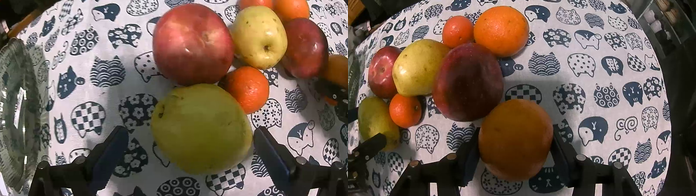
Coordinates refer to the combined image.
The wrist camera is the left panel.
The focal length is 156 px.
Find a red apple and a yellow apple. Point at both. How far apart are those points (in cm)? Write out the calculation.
Red apple: at (193, 43), depth ≈ 10.6 cm
Yellow apple: at (260, 36), depth ≈ 11.4 cm
Offset across the image ≈ 5.6 cm
Depth offset = 11.4 − 10.6 = 0.8 cm
Total distance = √(offset across the image² + depth offset²) = √(5.6² + 0.8²) = 5.7 cm
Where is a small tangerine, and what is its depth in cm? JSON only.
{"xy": [247, 87], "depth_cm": 12.3}
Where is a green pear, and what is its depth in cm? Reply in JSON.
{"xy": [200, 129], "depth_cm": 8.5}
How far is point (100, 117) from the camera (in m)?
0.126
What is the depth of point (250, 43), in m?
0.120
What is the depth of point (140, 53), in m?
0.160
